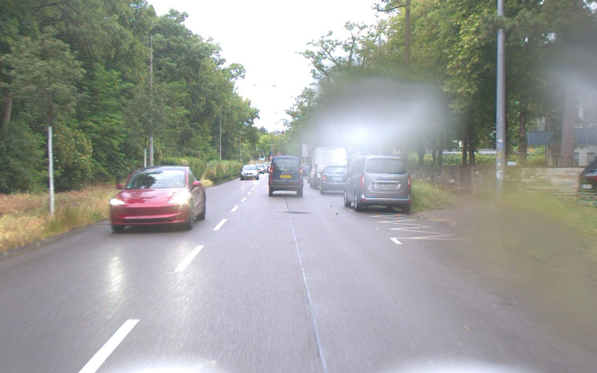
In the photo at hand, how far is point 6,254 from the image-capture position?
38.4ft

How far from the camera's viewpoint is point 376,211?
22385mm

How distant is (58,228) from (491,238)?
949cm

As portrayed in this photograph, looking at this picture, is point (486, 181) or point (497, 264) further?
point (486, 181)

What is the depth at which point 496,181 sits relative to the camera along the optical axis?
89.0ft

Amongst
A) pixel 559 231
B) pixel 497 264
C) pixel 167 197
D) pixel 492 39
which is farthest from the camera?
pixel 492 39

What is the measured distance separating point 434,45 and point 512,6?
15.9 feet

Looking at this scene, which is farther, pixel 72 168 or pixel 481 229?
pixel 72 168

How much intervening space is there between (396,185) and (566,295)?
13.7 meters

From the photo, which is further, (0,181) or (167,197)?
(0,181)

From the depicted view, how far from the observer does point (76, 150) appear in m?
36.4

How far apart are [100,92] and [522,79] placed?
28005 millimetres

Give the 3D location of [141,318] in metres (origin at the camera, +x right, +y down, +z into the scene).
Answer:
(-1.54, 1.24, 6.74)

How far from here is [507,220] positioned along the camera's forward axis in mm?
13862

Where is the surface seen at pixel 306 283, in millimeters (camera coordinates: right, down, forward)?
(94, 1178, 8768)

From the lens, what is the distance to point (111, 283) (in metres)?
8.79

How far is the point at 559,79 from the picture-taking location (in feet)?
91.8

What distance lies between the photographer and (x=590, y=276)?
9.74m

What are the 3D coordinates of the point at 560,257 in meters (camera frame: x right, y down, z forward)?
(4.26, 1.09, 11.16)

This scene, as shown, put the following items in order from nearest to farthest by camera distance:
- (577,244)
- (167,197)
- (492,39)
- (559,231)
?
(577,244), (559,231), (167,197), (492,39)

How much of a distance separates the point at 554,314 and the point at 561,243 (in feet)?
16.5

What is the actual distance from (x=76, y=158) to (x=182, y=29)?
3297 centimetres

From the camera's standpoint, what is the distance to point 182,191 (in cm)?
1620
